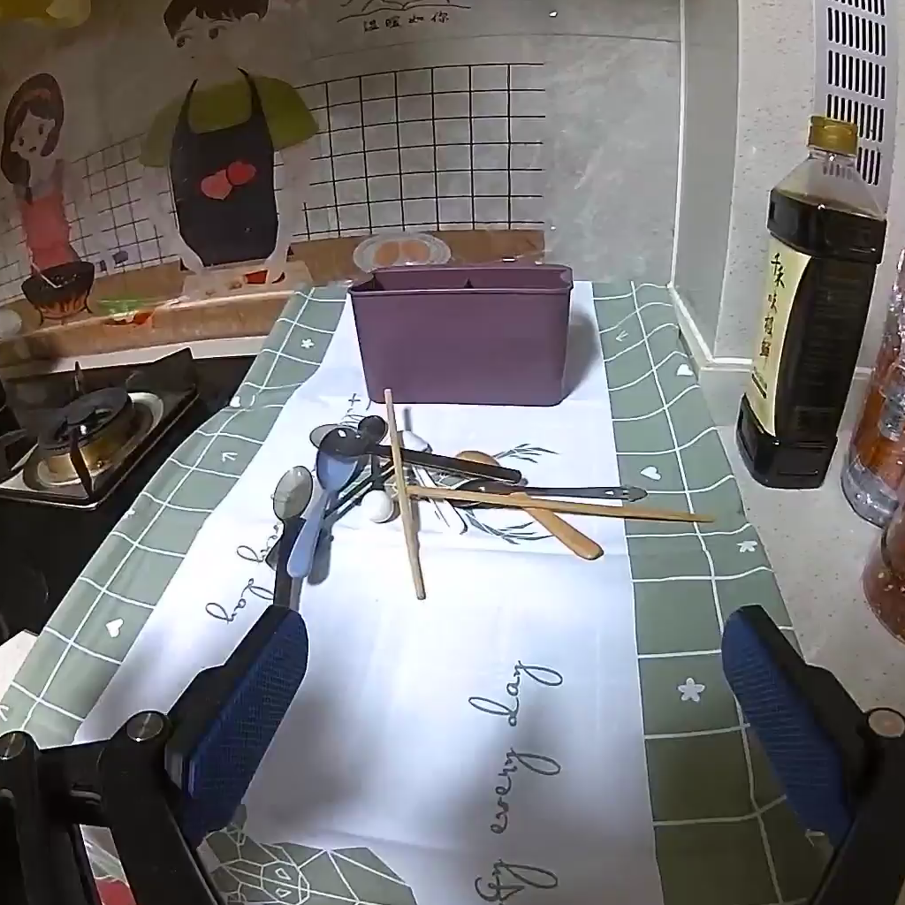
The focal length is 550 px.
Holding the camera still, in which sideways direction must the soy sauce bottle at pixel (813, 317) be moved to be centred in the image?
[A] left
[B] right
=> [A]
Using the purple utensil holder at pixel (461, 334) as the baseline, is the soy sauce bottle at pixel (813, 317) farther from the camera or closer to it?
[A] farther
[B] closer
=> [B]
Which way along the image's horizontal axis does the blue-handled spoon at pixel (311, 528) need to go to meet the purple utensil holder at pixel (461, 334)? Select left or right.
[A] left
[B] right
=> [B]
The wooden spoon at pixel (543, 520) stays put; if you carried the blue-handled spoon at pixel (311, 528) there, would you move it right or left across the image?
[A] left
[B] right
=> [B]
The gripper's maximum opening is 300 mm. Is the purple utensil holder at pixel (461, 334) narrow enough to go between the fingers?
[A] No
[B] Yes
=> [B]
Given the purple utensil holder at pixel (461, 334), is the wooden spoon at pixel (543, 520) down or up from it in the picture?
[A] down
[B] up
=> [A]
